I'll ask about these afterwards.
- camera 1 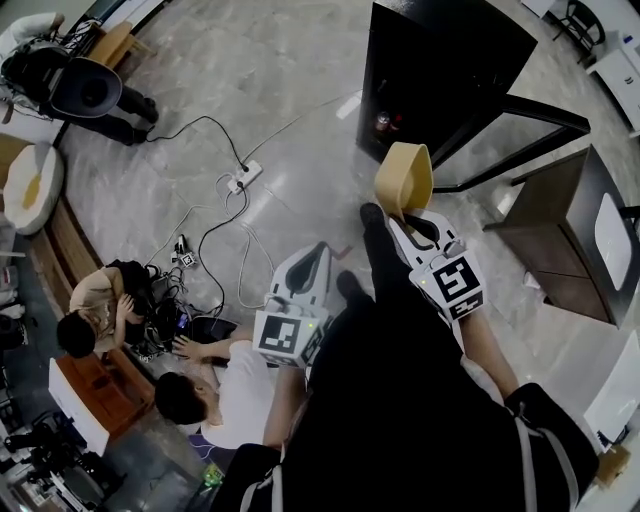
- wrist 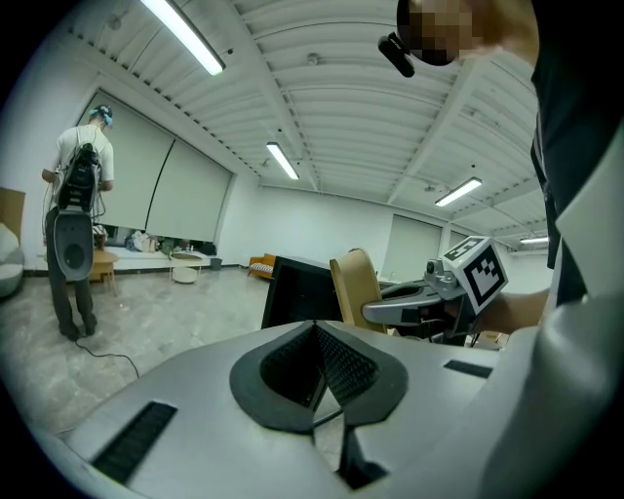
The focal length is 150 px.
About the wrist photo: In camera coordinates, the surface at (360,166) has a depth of 2.70 m.
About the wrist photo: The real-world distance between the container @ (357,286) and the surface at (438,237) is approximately 4.88 m.
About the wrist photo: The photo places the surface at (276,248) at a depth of 4.25 m.
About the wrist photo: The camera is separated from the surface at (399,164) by 2.23 m.
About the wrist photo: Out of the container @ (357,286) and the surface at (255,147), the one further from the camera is the surface at (255,147).
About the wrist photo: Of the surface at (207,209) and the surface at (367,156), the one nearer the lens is the surface at (367,156).
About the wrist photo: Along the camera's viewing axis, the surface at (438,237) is 3.49 m out.
